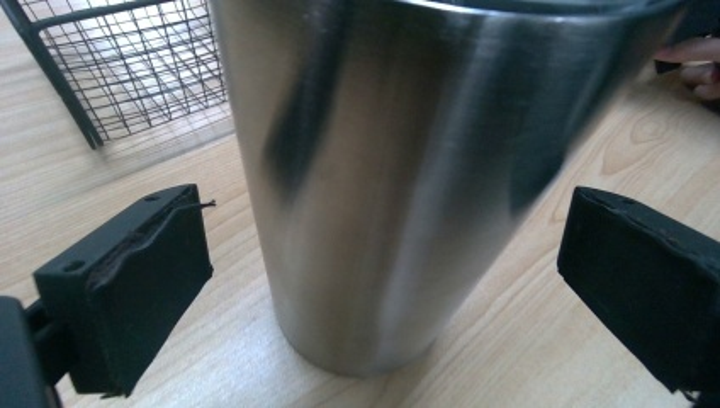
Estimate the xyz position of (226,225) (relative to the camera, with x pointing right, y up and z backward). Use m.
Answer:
(-0.079, -0.012, -0.218)

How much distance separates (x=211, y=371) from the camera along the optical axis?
0.170 metres

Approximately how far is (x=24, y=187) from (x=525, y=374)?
300 millimetres

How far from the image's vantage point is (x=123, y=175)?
0.756 feet

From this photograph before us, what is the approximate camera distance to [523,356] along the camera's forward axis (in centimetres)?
18.4

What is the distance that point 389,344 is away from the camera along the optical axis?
14.2cm

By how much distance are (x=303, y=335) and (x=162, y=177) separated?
147mm

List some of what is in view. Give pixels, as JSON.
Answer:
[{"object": "cup", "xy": [399, 179]}]

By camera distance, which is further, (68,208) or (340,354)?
(68,208)

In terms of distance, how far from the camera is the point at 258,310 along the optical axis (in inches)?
7.45

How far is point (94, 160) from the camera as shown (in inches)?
9.30

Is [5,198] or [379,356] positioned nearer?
[379,356]

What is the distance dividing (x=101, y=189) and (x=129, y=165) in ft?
0.074

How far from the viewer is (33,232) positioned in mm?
204

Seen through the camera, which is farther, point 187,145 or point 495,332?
point 187,145

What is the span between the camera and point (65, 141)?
0.798ft

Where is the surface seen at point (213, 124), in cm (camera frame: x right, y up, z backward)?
(-10.6, 5.7, -26.6)

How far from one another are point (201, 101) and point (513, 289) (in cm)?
25.5
